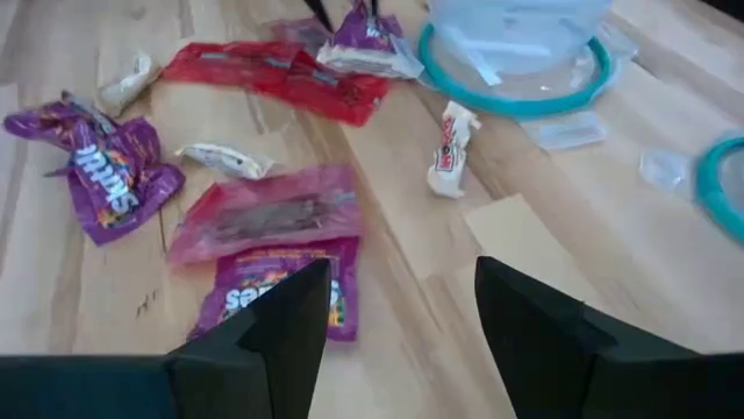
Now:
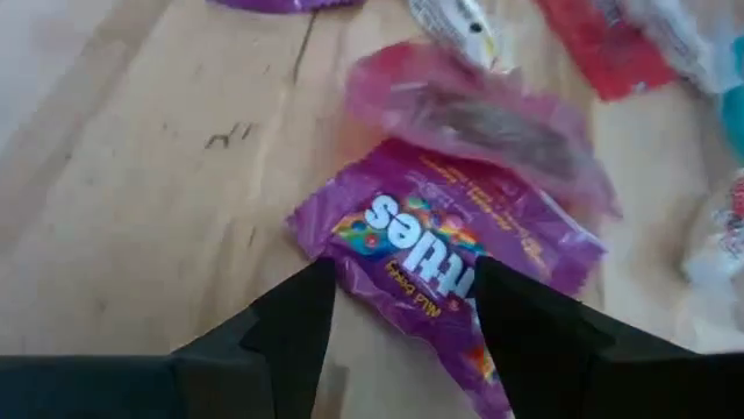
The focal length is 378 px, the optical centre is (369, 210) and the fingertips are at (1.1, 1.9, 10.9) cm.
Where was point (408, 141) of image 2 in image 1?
[222, 255]
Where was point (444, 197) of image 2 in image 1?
[260, 267]
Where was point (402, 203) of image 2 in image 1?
[240, 286]
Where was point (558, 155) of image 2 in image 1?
[311, 209]
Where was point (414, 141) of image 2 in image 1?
[223, 254]
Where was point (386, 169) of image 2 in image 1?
[228, 275]
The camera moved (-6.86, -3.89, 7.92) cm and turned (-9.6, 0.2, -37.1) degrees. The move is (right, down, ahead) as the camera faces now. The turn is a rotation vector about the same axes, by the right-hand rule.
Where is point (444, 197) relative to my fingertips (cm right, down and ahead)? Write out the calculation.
Same point in image 1: (260, 267)
Lens distortion: small
Corrected for the turn = (260, 267) rotated by (9.6, -0.2, 37.1) degrees = (266, 130)
Disparity in x = 266 - 444 = -178 px
Pixels from centre = 266 - 369 = -103 px
Depth = (focal length × move right - pixels from centre × move ahead) / disparity = (378 × (-6.86) - (-103) × 7.92) / (-178) = (-2593.08 - (-815.76)) / (-178) = -1777.32 / (-178) = 10.0 cm
Right of the camera = (x - centre x) × depth / focal length = (444 - 369) × 10.0 / 378 = 2.0 cm
Down from the camera = (y - centre y) × depth / focal length = (197 - 210) × 10.0 / 378 = -0.3 cm
Offset = (right, down, depth) - fingertips = (2.0, -0.3, 10.0) - (1.1, 1.9, 10.9) = (0.9, -2.2, -0.9) cm
If I closed now, would that point be between the fingertips? no
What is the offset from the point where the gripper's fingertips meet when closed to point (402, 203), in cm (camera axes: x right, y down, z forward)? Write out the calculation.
Same point in image 1: (240, 286)
Lens distortion: small
Corrected for the turn = (240, 286) rotated by (9.6, -0.2, 37.1) degrees = (239, 133)
Disparity in x = 239 - 402 = -163 px
Pixels from centre = 239 - 369 = -130 px
Depth = (focal length × move right - pixels from centre × move ahead) / disparity = (378 × (-6.86) - (-130) × 7.92) / (-163) = (-2593.08 - (-1029.6)) / (-163) = -1563.48 / (-163) = 9.6 cm
Right of the camera = (x - centre x) × depth / focal length = (402 - 369) × 9.6 / 378 = 0.8 cm
Down from the camera = (y - centre y) × depth / focal length = (203 - 210) × 9.6 / 378 = -0.2 cm
Offset = (right, down, depth) - fingertips = (0.8, -0.2, 9.6) - (1.1, 1.9, 10.9) = (-0.3, -2.1, -1.3) cm
If I closed now, would that point be between the fingertips? no
